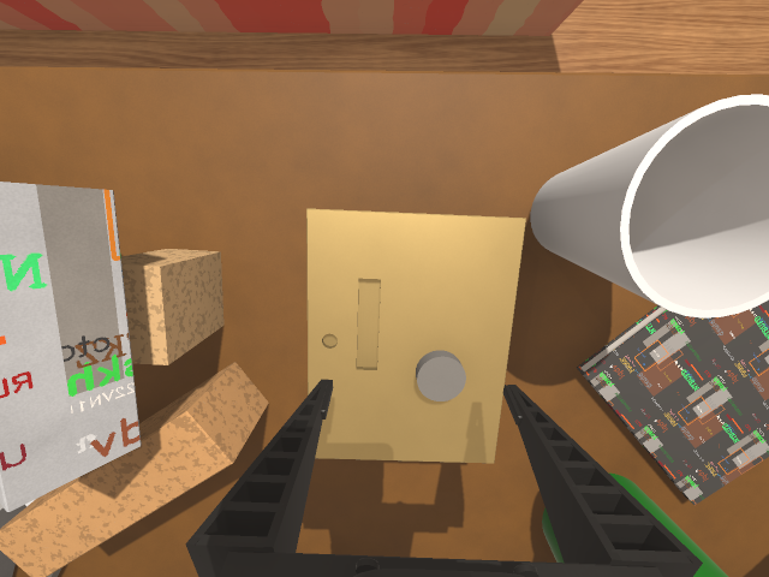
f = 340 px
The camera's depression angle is 77 deg.
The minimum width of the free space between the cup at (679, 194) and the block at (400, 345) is 16 mm.
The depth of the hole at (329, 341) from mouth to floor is 3 mm.
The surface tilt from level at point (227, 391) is 90 deg.
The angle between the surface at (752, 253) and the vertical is 7 deg.
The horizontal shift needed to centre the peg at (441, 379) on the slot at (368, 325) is 47 mm.
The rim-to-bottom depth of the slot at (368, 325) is 4 mm.
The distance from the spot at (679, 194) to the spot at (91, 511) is 346 mm.
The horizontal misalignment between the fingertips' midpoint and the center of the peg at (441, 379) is 19 mm.
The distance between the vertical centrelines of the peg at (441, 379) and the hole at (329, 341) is 62 mm.
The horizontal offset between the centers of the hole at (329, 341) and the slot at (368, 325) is 22 mm.
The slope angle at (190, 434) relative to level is 0 deg.
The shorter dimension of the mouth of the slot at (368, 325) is 11 mm.
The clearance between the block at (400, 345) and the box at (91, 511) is 36 mm.
